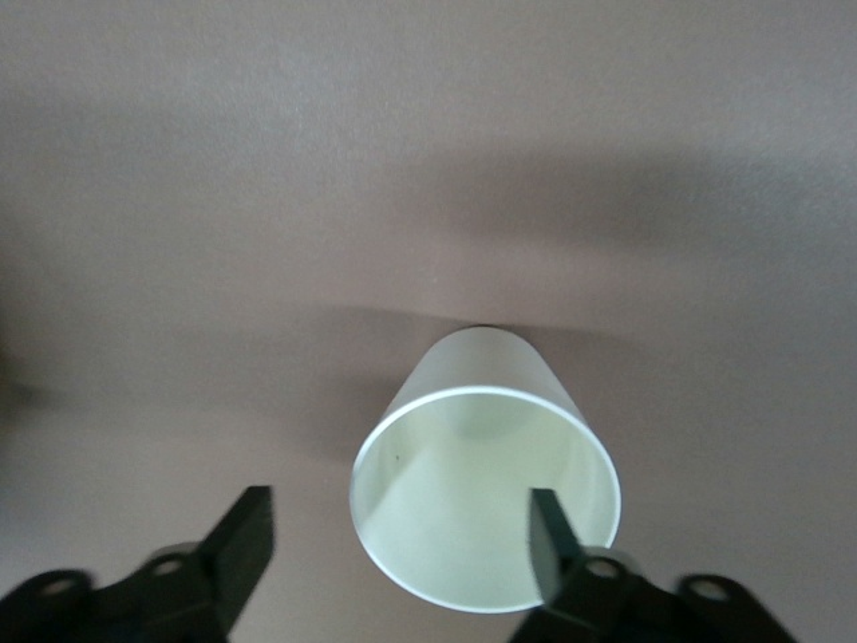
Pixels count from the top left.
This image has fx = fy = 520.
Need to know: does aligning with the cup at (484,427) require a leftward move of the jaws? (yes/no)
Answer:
no
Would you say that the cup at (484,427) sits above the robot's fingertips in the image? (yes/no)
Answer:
yes
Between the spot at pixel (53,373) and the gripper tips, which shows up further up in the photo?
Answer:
the spot at pixel (53,373)
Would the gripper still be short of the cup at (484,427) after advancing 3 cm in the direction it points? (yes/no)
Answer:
yes
